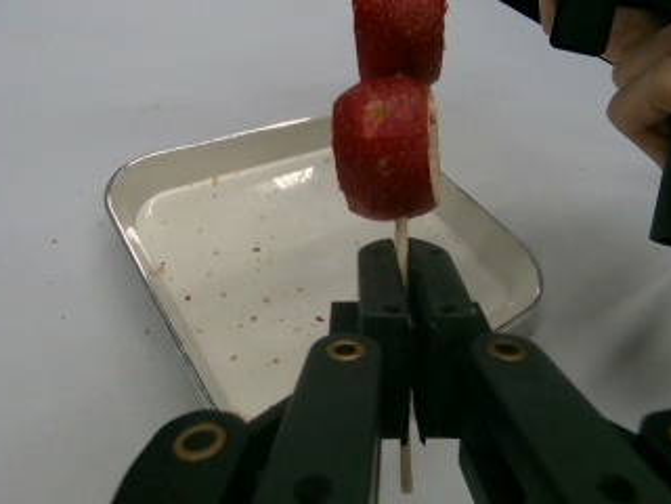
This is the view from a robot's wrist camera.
the surface at (208, 55) camera distance (centimeters): 31.8
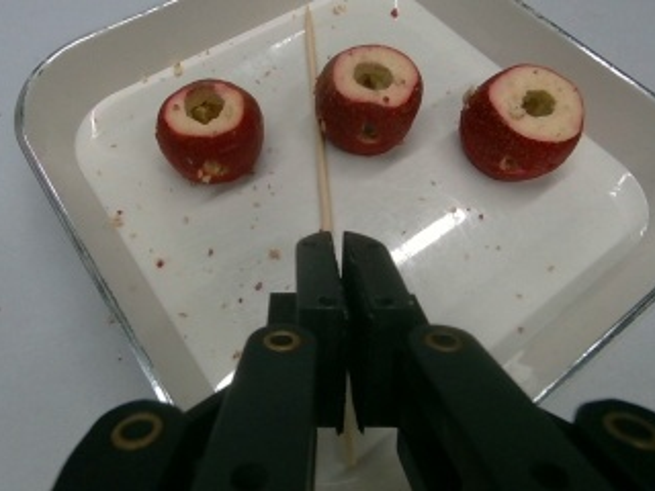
the surface at (506, 101) camera distance (centimeters): 12.2
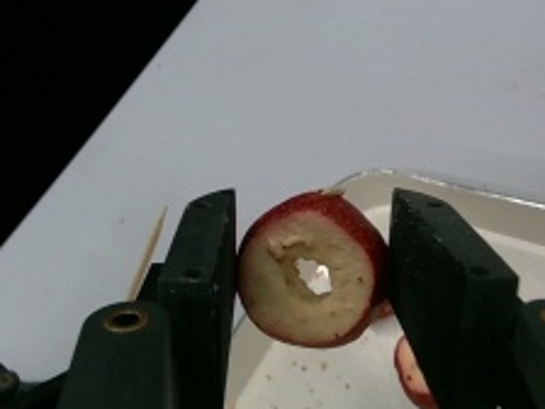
the surface at (509, 402) camera distance (centimeters): 6.8
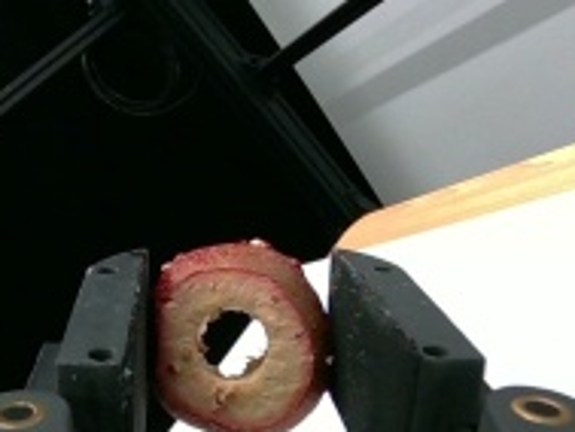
the surface at (10, 98) camera distance (centimeters): 122.4
